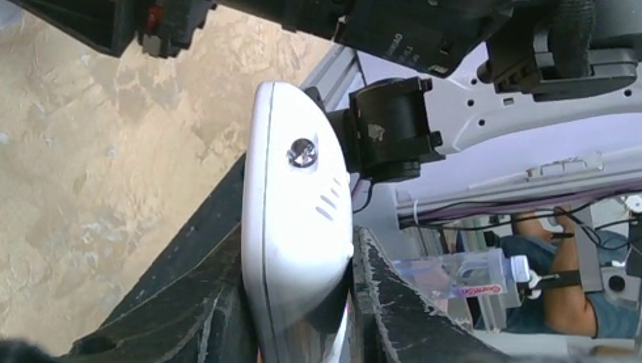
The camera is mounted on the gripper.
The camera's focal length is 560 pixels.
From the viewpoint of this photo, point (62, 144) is 296 millimeters away.
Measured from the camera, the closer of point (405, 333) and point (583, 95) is point (405, 333).
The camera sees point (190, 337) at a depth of 80 millimeters.
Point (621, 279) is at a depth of 849 millimeters.
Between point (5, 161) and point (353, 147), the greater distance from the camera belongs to point (353, 147).
